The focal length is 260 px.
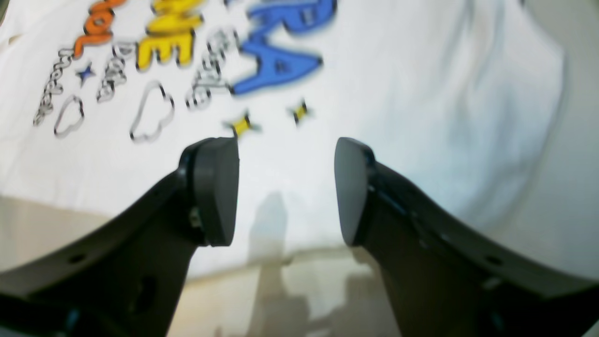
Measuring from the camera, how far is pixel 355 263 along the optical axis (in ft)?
0.551

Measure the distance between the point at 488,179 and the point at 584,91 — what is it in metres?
0.079

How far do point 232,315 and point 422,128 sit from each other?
0.186 m

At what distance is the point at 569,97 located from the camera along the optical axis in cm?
15.5

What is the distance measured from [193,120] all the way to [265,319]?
0.170 meters

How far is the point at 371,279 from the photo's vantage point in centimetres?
16.3

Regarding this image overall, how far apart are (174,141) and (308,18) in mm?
157

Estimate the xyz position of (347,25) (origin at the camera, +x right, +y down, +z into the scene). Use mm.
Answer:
(38, -115, 205)

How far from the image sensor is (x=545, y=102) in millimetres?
158

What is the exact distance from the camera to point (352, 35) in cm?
20.3

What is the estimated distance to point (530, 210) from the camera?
0.489 ft

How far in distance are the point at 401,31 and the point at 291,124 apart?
0.108 meters

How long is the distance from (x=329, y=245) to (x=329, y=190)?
1.48 inches

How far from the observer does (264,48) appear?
0.729 feet

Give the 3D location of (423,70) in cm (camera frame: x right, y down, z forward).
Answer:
(8.8, -7.0, 18.2)

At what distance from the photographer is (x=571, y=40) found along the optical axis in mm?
162

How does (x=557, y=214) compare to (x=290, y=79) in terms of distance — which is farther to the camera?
(x=290, y=79)

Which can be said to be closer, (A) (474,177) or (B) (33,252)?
(A) (474,177)

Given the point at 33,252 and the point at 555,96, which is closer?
the point at 555,96

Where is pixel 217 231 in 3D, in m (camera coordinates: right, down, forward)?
(-0.030, 0.022, 0.092)

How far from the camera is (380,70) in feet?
0.624
